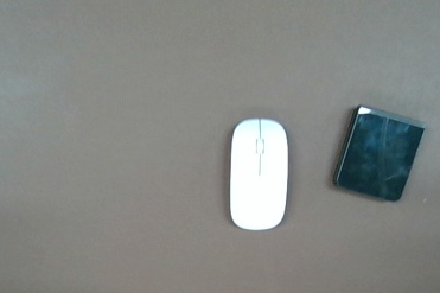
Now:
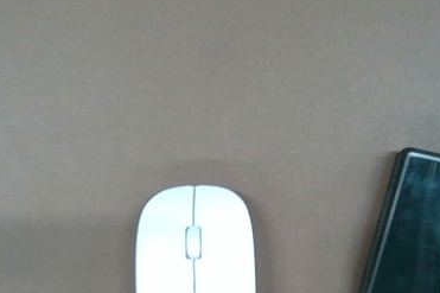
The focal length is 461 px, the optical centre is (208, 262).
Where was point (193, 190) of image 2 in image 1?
[259, 121]
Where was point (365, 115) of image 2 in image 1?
[341, 89]
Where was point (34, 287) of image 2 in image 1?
[172, 169]
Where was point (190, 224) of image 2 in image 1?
[258, 138]
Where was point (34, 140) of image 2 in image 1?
[178, 93]
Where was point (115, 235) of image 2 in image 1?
[216, 143]
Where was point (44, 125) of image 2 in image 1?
[184, 85]
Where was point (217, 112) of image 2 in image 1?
[271, 83]
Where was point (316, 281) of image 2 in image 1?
[313, 169]
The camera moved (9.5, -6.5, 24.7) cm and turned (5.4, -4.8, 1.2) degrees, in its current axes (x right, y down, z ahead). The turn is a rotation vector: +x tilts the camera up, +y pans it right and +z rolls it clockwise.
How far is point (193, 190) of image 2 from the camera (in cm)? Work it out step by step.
In image 1: (259, 121)
Lens distortion: small
With the camera's turn undone = (259, 121) rotated by (-5.4, 4.8, -1.2) degrees = (294, 164)
Parallax in x = 294 − 193 = 101 px
Pixels from centre = 294 − 208 = 86 px
Depth = (focal length × move right − pixels from centre × move ahead) / parallax = (461 × 9.5 − 86 × 24.7) / 101 = (4379.5 − 2124.2) / 101 = 2255.3 / 101 = 22.3 cm
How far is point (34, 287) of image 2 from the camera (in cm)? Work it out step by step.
In image 1: (172, 169)
Lens distortion: small
With the camera's turn undone = (172, 169) rotated by (-5.4, 4.8, -1.2) degrees = (210, 214)
Parallax in x = 210 − 34 = 176 px
Pixels from centre = 210 − 208 = 2 px
Depth = (focal length × move right − pixels from centre × move ahead) / parallax = (461 × 9.5 − 2 × 24.7) / 176 = (4379.5 − 49.4) / 176 = 4330.1 / 176 = 24.6 cm
